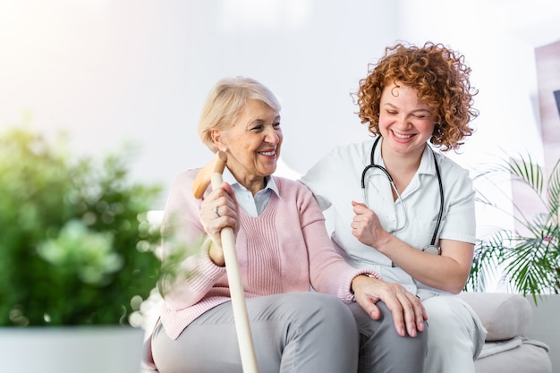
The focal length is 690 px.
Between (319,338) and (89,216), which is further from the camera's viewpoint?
(319,338)

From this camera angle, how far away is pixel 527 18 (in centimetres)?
445

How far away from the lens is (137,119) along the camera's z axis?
318cm

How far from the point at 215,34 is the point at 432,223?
6.46 ft

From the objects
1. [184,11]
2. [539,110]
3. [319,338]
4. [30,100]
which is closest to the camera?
[319,338]

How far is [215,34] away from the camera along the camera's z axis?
11.8 feet

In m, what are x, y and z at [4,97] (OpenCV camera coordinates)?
(-1.10, -0.35, 2.75)

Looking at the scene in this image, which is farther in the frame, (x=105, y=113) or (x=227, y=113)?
(x=105, y=113)

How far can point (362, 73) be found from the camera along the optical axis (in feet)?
14.9

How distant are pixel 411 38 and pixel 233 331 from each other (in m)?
3.73

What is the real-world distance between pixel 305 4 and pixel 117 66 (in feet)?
4.98

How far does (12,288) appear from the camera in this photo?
0.54m

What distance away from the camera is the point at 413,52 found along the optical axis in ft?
7.00

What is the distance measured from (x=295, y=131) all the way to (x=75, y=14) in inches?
58.5

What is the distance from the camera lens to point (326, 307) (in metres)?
1.47

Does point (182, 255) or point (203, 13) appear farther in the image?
point (203, 13)

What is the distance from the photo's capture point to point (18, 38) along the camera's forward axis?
9.29ft

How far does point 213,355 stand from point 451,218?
846 mm

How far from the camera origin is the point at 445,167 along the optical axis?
6.89ft

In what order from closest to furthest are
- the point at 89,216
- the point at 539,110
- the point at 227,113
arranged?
the point at 89,216 < the point at 227,113 < the point at 539,110

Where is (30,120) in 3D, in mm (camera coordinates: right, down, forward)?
(-207, -55, 573)

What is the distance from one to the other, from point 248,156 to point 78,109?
4.44 ft

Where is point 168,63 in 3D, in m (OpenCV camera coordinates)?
(-0.54, -0.60, 3.34)
